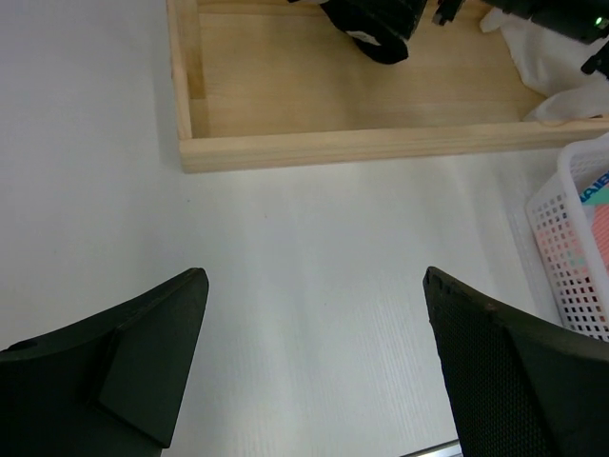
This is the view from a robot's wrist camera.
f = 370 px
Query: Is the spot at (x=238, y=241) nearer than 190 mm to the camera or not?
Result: no
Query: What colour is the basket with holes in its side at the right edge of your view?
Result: The basket is white.
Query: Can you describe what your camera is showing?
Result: I see a pale tabletop with a shallow wooden tray holding white cloth at the top, black mechanical parts above the tray, a perforated basket on the right, and my two dark gripper fingers at the bottom.
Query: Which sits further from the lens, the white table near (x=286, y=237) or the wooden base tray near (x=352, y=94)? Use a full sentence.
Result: Between the wooden base tray near (x=352, y=94) and the white table near (x=286, y=237), the more distant from the lens is the wooden base tray.
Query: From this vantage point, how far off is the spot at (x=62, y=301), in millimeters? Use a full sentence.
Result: From the lens, the spot at (x=62, y=301) is about 355 mm away.
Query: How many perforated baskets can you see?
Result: Just one.
